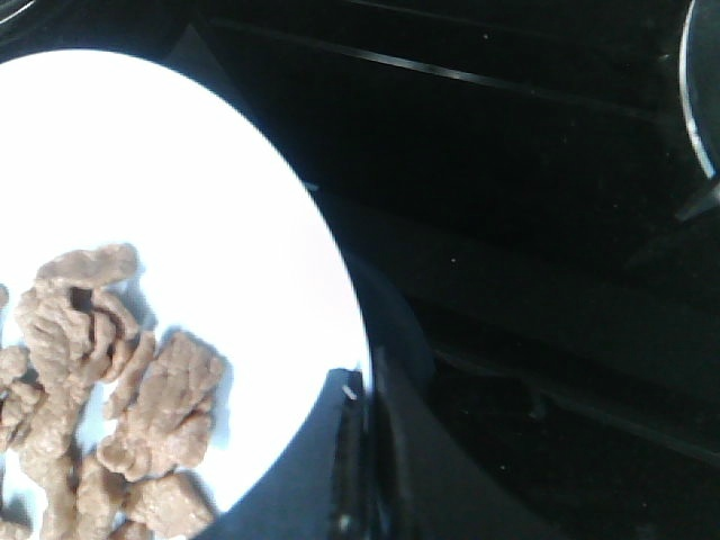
**Quick sanity check: point [173, 137] more than 0.09 m out from the camera?**
Yes

**Which is more close to camera, point [347, 504] or point [392, 394]? Answer in a sentence.**
Comparing how far point [347, 504] and point [392, 394] are from the camera, the nearer is point [347, 504].

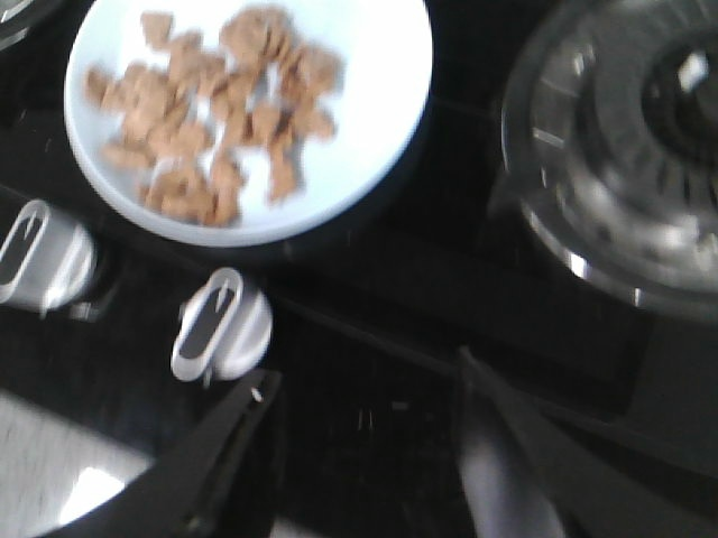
**Quick sanity check: point [57, 381] more than 0.1 m out from the camera?**
Yes

**Which is more close to camera, point [307, 74] or point [541, 389]? Answer in a sentence.**
Comparing how far point [307, 74] and point [541, 389] are from the camera, the nearer is point [541, 389].

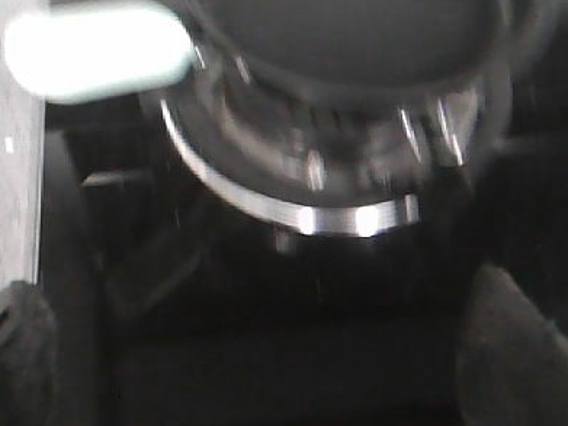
**Quick sanity check: point [516, 224] more than 0.7 m out from the camera?**
No

